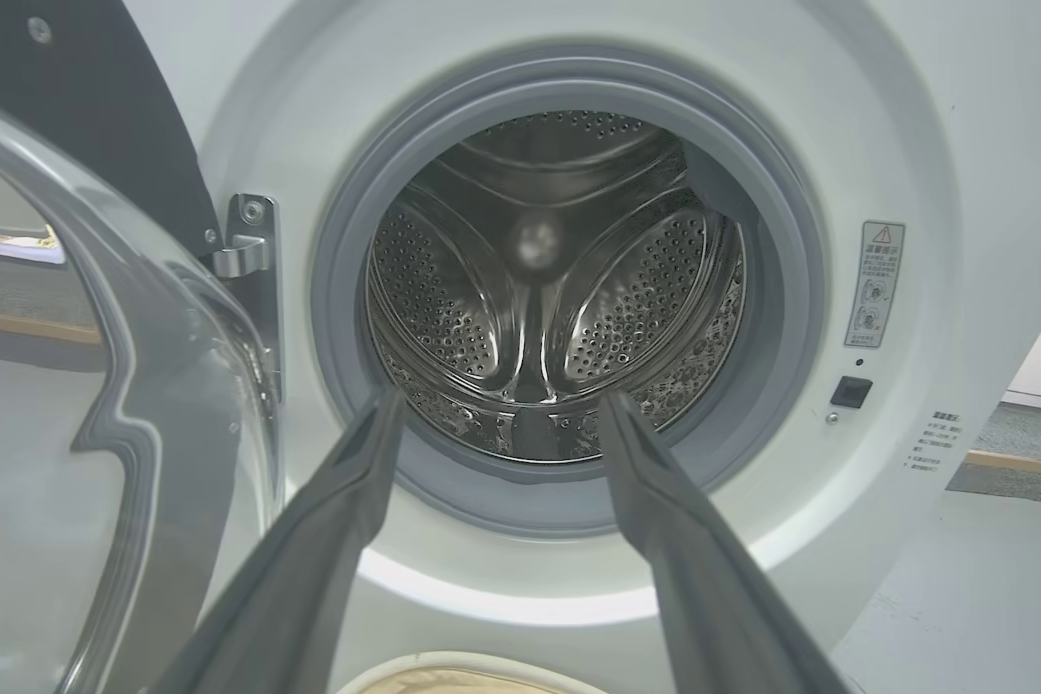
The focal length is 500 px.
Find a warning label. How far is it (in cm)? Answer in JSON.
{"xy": [882, 233], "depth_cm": 28.8}
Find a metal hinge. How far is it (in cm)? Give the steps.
Location: (247, 251)
Opposite edges: (240, 276), (251, 195)
Size in the image = sqrt((251 - 240)**2 + (276 - 195)**2) = 82 px
Actual size ~ 4.7 cm
Distance from the camera = focal length * actual size / size in the image = 500 * 4.7 / 82 = 28.7 cm
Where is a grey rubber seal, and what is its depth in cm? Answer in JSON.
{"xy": [518, 498], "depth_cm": 41.0}
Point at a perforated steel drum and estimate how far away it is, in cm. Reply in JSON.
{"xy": [553, 278], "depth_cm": 65.7}
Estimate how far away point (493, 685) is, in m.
0.406
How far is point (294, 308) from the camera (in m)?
0.311
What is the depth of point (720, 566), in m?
0.066
